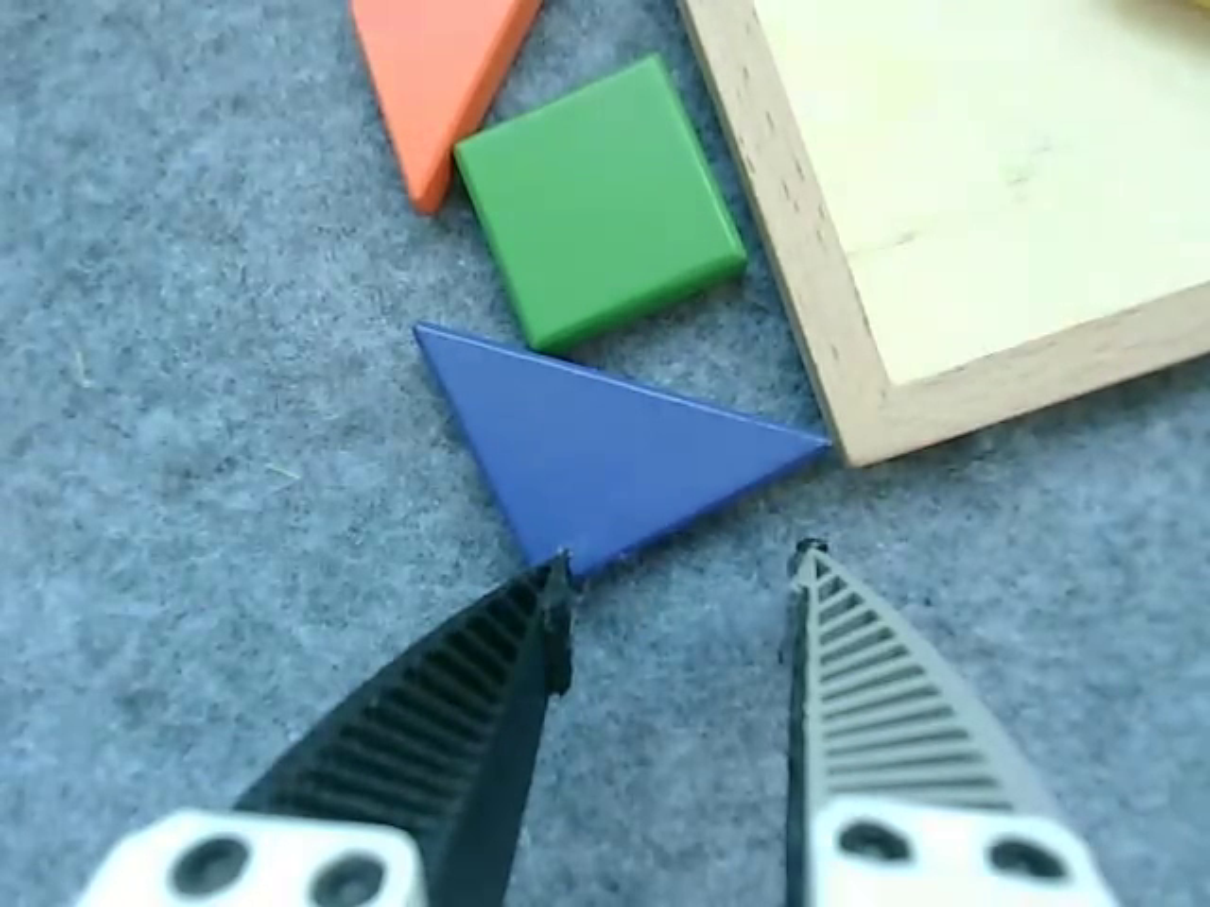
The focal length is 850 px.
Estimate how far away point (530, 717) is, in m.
0.107
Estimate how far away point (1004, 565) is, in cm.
12.5
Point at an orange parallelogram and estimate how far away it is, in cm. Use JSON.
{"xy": [439, 55], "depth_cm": 13.1}
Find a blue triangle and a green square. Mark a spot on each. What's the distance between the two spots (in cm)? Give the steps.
Blue triangle: at (598, 463), depth ≈ 12.4 cm
Green square: at (607, 222), depth ≈ 12.7 cm
Offset in the image plane ≈ 3.6 cm
Depth offset = 12.7 − 12.4 = 0.3 cm
Distance = √(offset in the image plane² + depth offset²) = √(3.6² + 0.3²) = 3.6 cm
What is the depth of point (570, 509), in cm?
12.4
